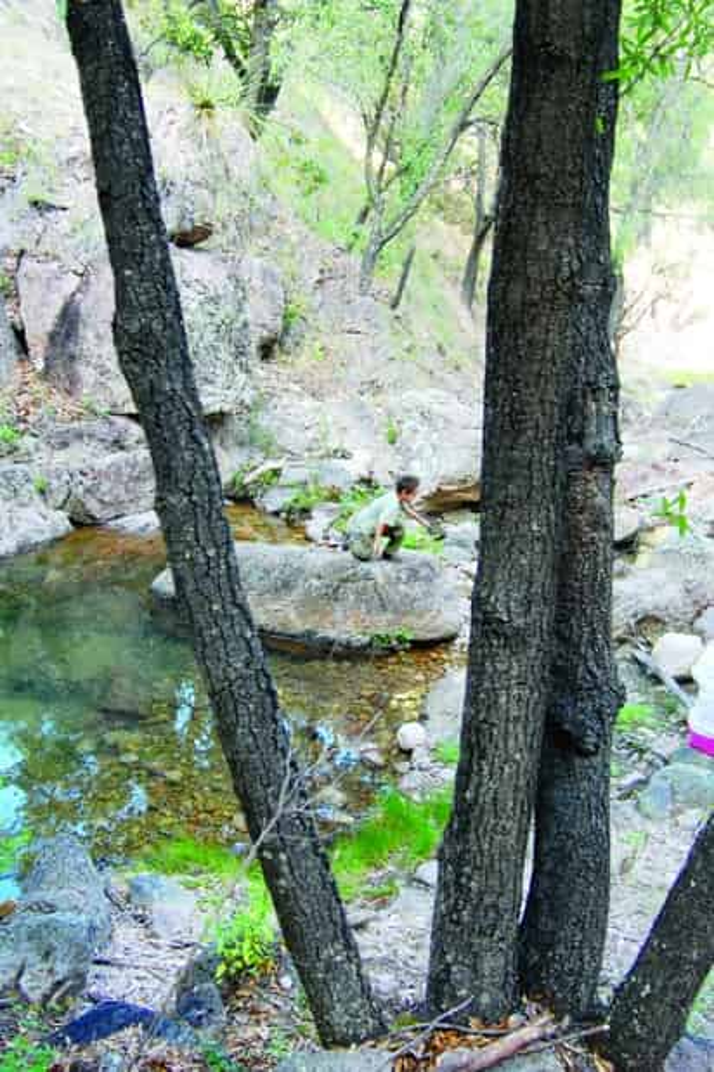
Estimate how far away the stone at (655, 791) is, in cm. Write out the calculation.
Edge pixels: (656, 771), (656, 819)
True span: about 29.7 cm
Span in pixels = 819 - 771 = 48 px
Focal length: about 850 px
Depth = focal length * true span / span in pixels = 850 * 29.7 / 48 = 525.9 cm
